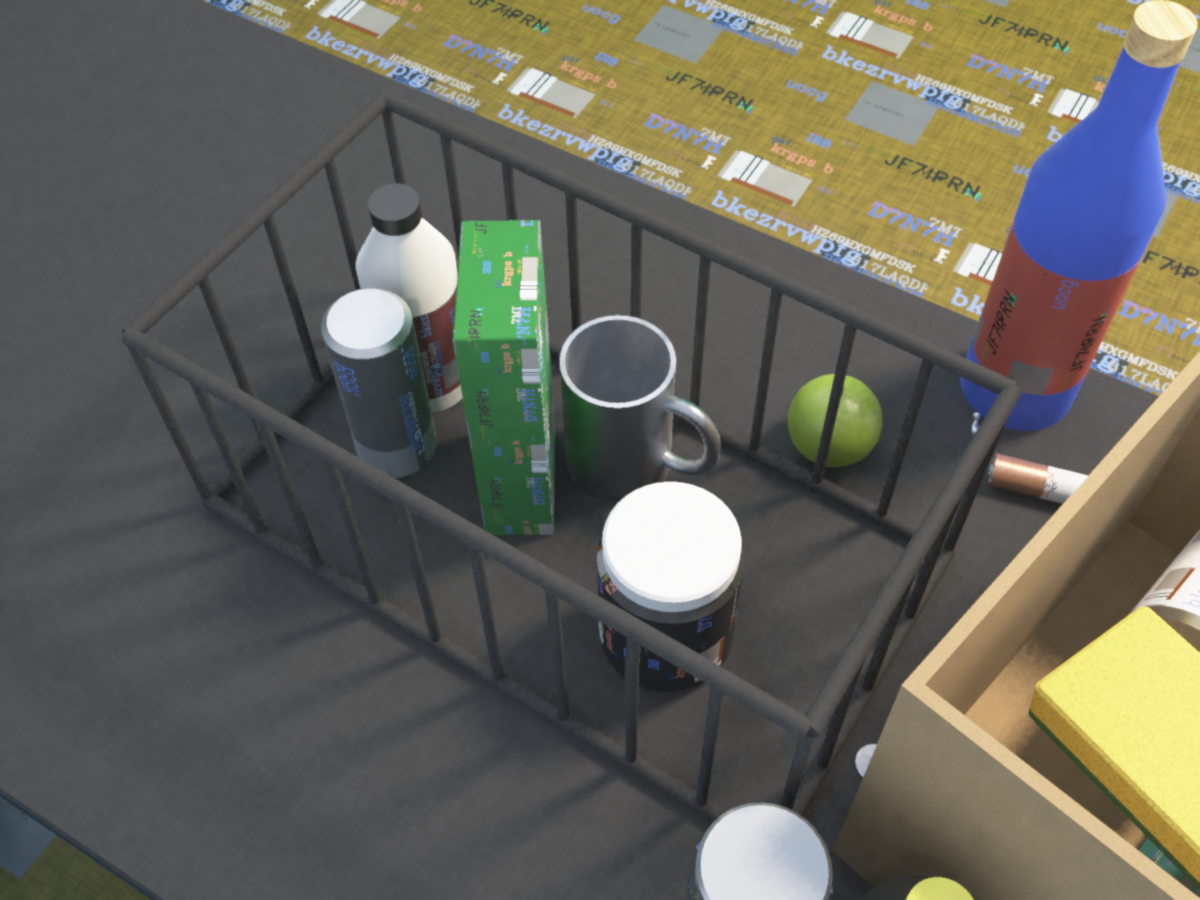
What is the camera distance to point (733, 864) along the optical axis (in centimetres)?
59.5

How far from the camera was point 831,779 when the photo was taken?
2.485 feet

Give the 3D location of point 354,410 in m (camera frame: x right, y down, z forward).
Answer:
(-0.150, -0.024, 0.815)

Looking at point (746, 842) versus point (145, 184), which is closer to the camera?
point (746, 842)

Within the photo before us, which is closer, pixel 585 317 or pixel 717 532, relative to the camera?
pixel 717 532

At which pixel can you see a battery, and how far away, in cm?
(1033,478), 84.6 cm

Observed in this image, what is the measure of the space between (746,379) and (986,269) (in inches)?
42.11

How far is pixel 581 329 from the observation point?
0.809 m

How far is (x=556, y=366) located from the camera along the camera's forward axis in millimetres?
925

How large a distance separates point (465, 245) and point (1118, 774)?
1.369 feet

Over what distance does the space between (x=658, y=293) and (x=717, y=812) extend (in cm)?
38.6

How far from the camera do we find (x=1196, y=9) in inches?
85.73

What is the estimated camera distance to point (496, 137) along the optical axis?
1.054 meters

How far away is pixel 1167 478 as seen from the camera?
79.7cm

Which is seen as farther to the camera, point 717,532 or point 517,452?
point 517,452

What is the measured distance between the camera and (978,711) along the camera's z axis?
30.55 inches

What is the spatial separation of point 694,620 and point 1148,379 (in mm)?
1259

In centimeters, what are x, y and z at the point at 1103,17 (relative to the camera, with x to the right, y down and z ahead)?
(81.7, -70.2, 216.9)

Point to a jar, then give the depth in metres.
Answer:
(671, 577), 0.702 metres
